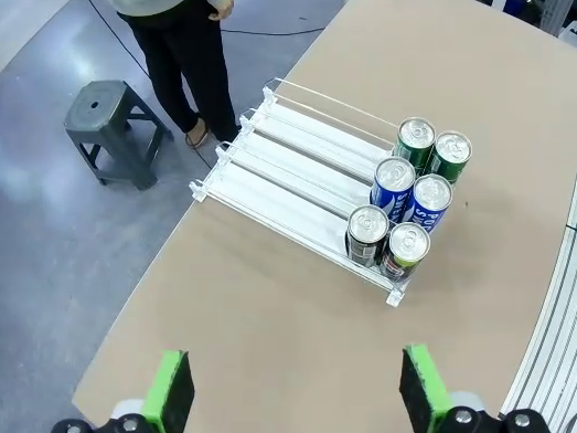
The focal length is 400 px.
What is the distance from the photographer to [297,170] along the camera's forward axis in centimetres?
66.4

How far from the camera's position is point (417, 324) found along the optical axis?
21.65 inches

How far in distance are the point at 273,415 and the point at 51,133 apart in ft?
6.919

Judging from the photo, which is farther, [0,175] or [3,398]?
[0,175]

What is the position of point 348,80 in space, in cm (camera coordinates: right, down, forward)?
(11.5, -26.6, 73.9)

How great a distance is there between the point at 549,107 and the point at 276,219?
60.4 cm

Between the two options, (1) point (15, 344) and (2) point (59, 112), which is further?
(2) point (59, 112)

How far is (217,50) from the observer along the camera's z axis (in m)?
1.214

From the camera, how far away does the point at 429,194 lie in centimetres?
47.5

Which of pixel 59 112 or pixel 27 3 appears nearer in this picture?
pixel 59 112

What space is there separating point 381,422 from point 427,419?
468 mm

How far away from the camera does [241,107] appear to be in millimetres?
1877

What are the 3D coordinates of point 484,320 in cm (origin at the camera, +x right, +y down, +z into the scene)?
(29.8, 15.6, 53.8)

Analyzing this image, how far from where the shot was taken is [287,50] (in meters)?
2.002

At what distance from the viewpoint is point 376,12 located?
2.682ft

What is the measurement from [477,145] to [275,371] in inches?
20.35

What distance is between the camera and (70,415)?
4.389 feet

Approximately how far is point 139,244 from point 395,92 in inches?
50.92

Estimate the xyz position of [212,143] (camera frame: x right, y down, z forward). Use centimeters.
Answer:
(-35.2, -34.0, 179.5)

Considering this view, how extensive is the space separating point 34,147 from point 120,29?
3.106ft

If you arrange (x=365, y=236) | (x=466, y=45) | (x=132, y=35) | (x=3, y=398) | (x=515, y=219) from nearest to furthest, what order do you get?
1. (x=365, y=236)
2. (x=515, y=219)
3. (x=466, y=45)
4. (x=3, y=398)
5. (x=132, y=35)

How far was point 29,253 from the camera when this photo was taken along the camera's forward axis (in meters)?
1.669

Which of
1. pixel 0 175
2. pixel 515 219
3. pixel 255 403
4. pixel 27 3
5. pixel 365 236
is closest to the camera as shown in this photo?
pixel 365 236
